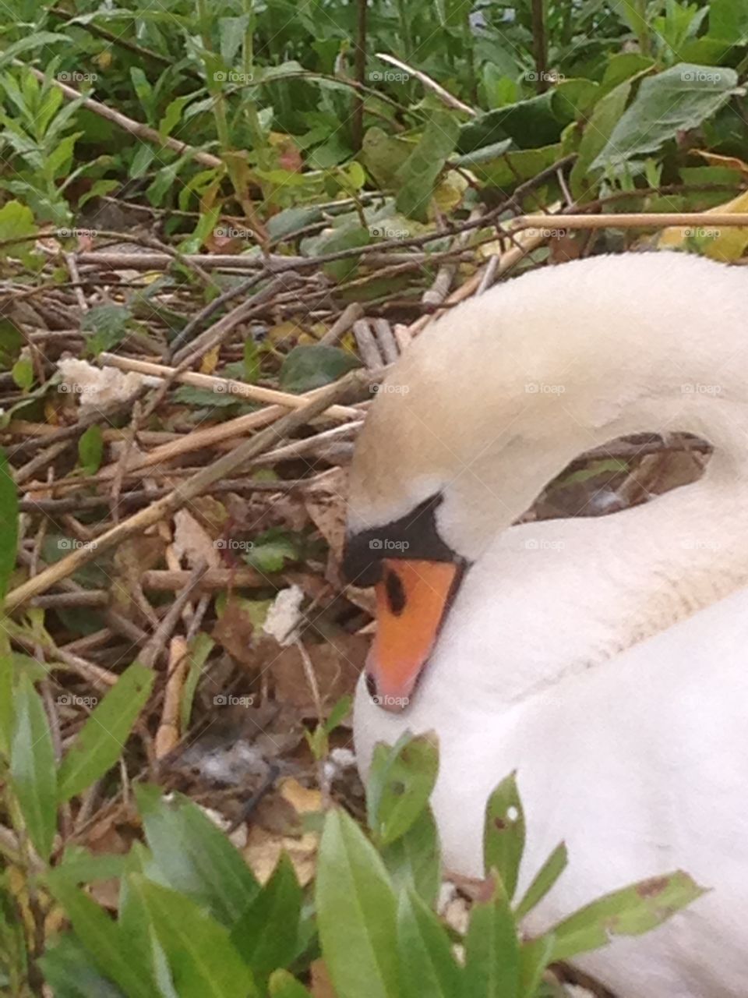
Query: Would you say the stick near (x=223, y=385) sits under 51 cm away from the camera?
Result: no
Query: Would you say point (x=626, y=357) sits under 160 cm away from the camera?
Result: yes
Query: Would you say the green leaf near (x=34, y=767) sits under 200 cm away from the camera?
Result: yes
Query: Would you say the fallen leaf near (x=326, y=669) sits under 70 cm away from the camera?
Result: no
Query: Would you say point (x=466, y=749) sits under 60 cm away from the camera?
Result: no
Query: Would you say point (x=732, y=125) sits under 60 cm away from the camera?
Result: no
